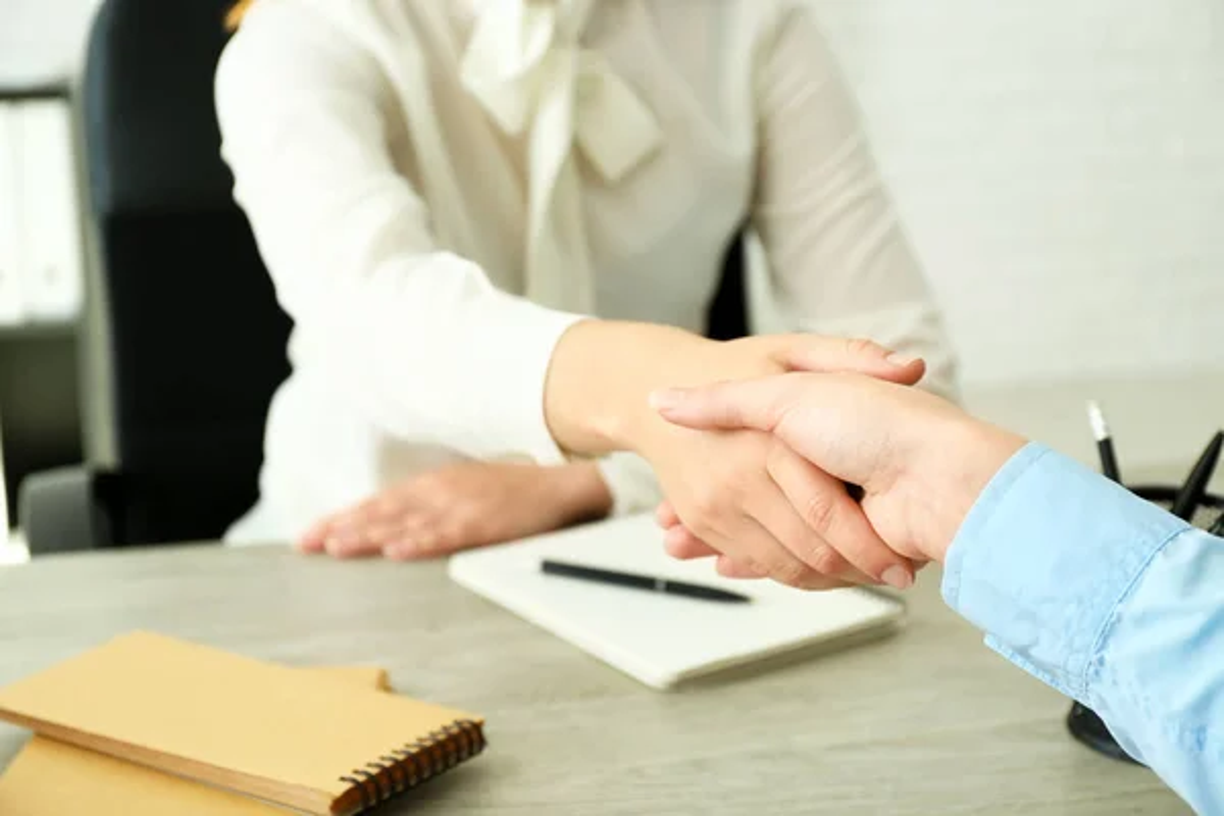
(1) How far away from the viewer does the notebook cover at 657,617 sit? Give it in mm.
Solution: Maybe 1185 mm.
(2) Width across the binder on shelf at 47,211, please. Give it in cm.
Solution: roughly 6.8 cm
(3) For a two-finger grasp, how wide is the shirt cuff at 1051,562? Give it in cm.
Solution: My estimate is 8.9 cm.
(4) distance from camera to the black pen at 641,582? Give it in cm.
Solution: It's about 122.8 cm away.
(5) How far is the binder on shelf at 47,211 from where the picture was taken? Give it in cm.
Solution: Somewhere near 240.6 cm.
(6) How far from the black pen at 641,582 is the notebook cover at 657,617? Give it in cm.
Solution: approx 4.7 cm
